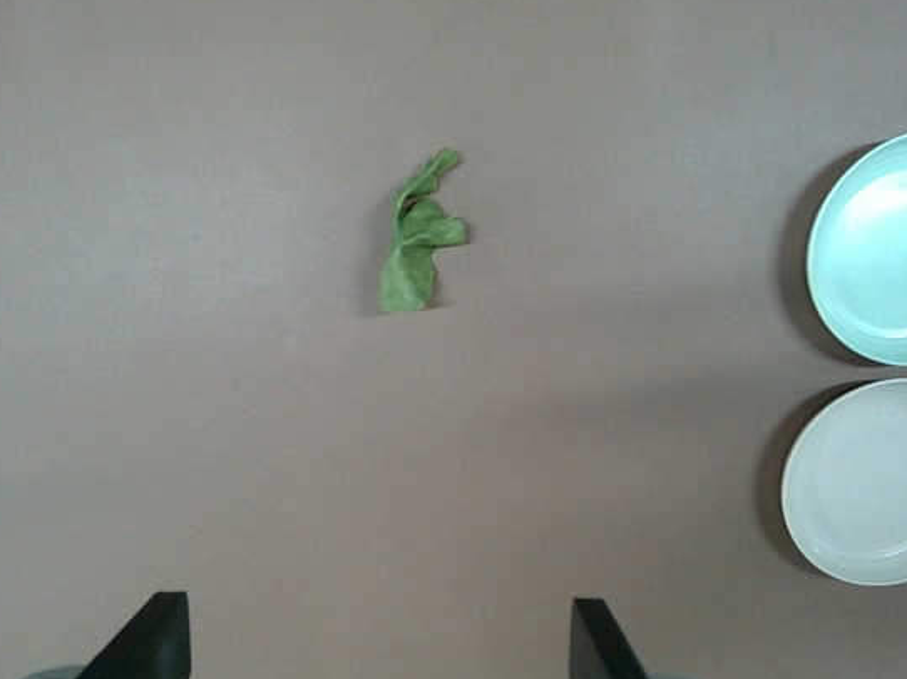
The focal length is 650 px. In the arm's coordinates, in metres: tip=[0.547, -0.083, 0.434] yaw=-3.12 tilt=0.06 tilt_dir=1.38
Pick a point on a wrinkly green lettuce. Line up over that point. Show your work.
Wrinkly green lettuce: at (425, 228)
Where the gripper would land: (417, 381)
Gap right in the image ≈ 0.011 m
Gap up in the image ≈ 0.134 m
Image right, in the arm's axes = (cos(yaw), sin(yaw)) = (cos(-3.12), sin(-3.12)) = (-1.000, -0.022)
Image up, in the arm's axes = (-sin(yaw), cos(yaw)) = (0.022, -1.000)
Move = gap right × image right + gap up × image up = 0.011 × (-1.000, -0.022) + 0.134 × (0.022, -1.000) = (-0.008, -0.134) m
New position = tip + move = (0.547, -0.083) + (-0.008, -0.134) = (0.539, -0.217) m
Length of the move = √((-0.008)² + (-0.134)²) = 0.134 m
Already lined up (within 0.02 m)? 0.134 ≥ 0.02, so no
